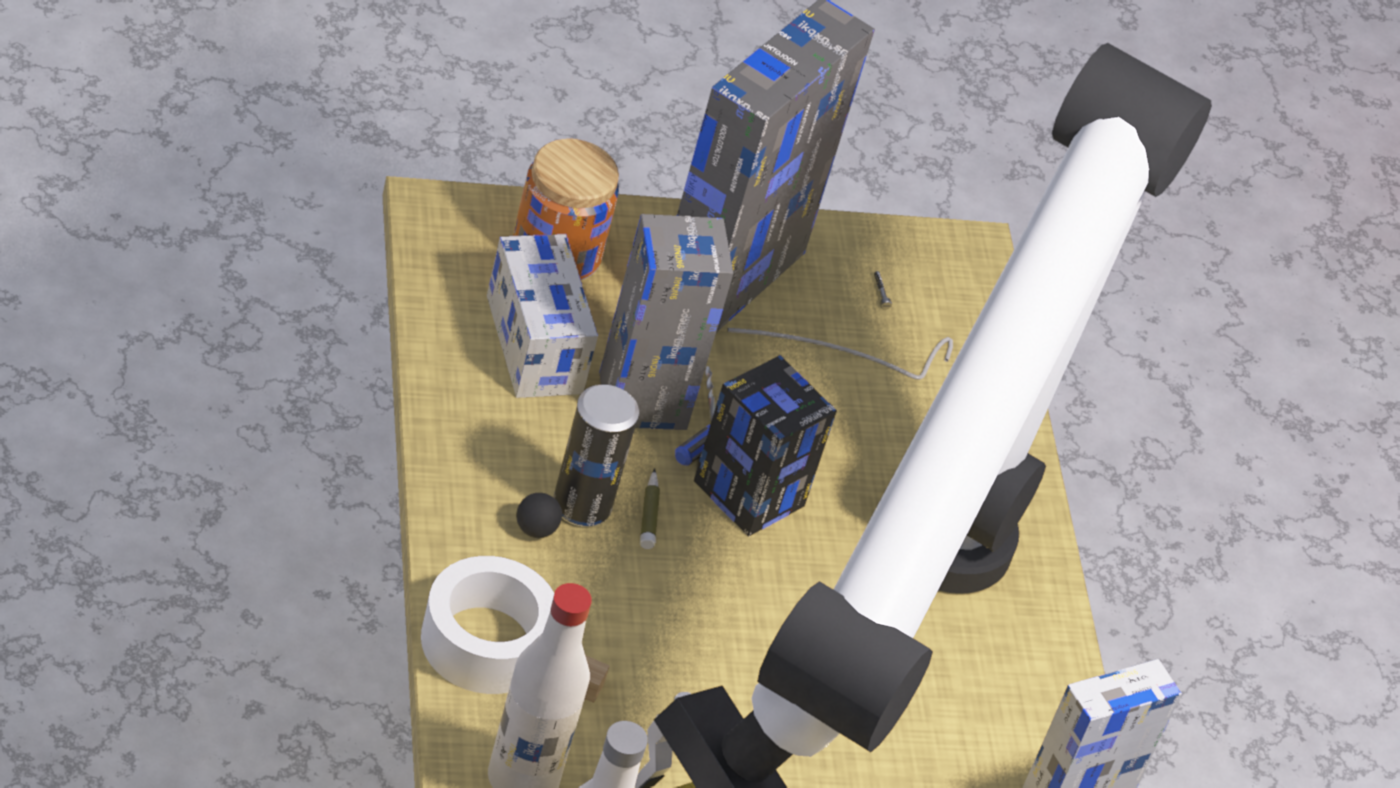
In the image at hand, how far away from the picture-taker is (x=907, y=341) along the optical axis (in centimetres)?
345.1

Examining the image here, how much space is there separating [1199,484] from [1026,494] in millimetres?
1137

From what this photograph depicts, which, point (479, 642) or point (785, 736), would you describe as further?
point (479, 642)

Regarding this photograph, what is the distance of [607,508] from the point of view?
3.204 meters

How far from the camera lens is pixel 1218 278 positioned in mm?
4553

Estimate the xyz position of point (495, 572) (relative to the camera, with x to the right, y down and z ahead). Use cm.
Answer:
(-17.2, 15.0, 309.7)

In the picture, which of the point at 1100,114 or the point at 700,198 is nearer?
the point at 1100,114

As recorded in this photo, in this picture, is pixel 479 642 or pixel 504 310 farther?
pixel 504 310

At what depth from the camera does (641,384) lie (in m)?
3.263

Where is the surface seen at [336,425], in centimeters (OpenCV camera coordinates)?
(-40.5, 3.5, 409.7)

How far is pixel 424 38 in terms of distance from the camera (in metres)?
4.560

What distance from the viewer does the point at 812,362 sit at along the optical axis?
3.407 meters

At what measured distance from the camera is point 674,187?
4468mm

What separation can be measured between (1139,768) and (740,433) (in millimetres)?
453

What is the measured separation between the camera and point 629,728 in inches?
105.82

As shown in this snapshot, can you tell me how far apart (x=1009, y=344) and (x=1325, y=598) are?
1.489 metres

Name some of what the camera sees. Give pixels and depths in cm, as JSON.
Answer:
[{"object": "box", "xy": [775, 144], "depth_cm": 324.2}, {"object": "bolt", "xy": [885, 300], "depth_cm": 346.7}]

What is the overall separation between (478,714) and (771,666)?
425 millimetres
